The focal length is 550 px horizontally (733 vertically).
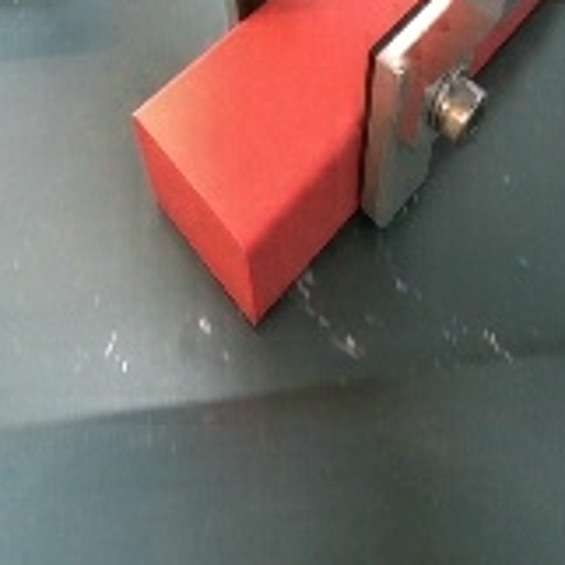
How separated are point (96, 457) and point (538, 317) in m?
0.101

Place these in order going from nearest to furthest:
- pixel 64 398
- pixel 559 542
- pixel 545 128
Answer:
pixel 559 542
pixel 64 398
pixel 545 128

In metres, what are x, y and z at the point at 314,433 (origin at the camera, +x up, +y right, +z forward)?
(-0.020, 0.006, 0.100)

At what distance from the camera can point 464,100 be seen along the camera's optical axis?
11.3 centimetres

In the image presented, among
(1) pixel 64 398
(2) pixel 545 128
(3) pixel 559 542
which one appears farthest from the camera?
(2) pixel 545 128

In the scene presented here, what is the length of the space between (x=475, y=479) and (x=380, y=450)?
0.051 feet

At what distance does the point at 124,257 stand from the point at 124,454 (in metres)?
0.048

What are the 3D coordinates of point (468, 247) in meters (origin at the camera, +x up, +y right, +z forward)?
(0.007, 0.048, 0.138)

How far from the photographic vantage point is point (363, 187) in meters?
0.137

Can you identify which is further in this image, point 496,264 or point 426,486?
point 496,264

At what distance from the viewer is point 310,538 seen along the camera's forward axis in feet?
0.266

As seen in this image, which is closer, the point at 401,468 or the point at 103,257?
the point at 401,468

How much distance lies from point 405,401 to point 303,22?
0.079 meters

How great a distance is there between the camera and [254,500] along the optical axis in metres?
0.089

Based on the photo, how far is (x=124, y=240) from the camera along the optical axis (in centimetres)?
14.1

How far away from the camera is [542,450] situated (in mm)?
91

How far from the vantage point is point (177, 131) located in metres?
0.128

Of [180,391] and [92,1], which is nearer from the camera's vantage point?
[180,391]

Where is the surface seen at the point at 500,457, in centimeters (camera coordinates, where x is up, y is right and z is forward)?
(-2.2, 3.6, 9.0)

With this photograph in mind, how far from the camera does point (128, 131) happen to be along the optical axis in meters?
0.153

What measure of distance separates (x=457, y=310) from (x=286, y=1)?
0.075 m

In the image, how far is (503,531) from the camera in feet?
0.257

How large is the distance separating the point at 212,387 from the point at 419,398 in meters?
0.048
